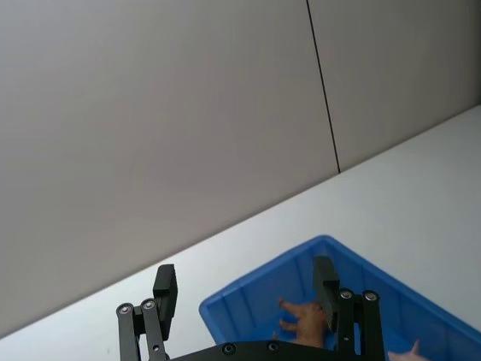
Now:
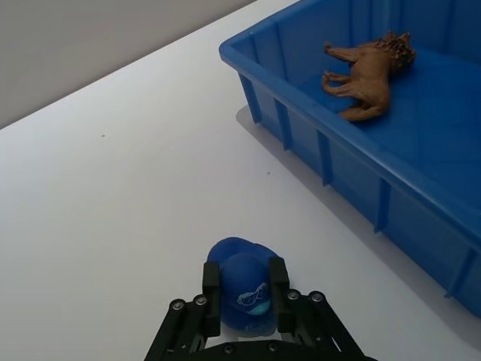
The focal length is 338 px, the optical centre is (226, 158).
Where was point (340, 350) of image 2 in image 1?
on the gripper
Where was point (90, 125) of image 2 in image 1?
[103, 337]
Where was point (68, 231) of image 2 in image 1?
out of view
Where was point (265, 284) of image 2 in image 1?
out of view
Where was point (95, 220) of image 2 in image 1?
out of view
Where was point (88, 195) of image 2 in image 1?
out of view
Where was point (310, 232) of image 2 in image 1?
out of view
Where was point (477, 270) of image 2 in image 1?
out of view
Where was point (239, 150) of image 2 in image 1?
out of view
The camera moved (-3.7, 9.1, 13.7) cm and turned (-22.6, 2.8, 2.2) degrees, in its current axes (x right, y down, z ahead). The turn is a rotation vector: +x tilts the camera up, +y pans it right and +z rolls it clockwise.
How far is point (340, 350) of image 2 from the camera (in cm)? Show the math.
Match in image 1: it moves with the camera, so can't triangulate
Depth ≈ 12.3 cm
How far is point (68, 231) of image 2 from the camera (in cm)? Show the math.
Match in image 1: out of view, so can't triangulate
Depth ≈ 25.2 cm
